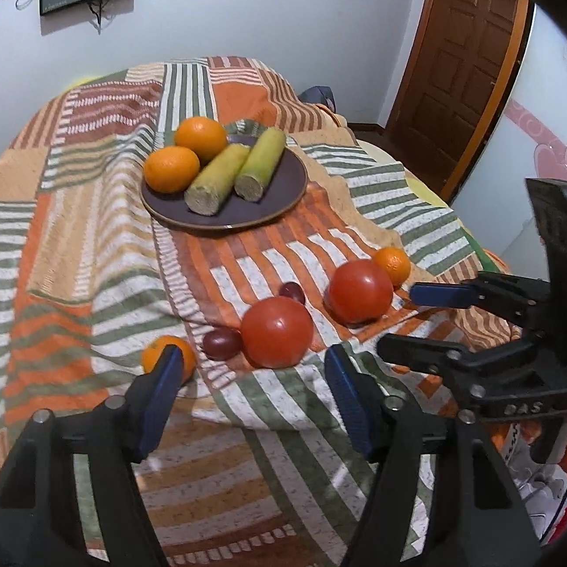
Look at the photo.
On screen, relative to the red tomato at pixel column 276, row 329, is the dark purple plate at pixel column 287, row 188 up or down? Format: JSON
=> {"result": "up"}
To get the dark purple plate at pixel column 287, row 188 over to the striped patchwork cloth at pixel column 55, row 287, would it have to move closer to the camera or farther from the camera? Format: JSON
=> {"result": "closer"}
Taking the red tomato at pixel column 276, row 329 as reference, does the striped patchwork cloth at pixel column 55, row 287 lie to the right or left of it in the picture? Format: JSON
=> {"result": "left"}
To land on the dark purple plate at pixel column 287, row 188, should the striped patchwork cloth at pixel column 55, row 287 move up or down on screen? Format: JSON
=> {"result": "up"}
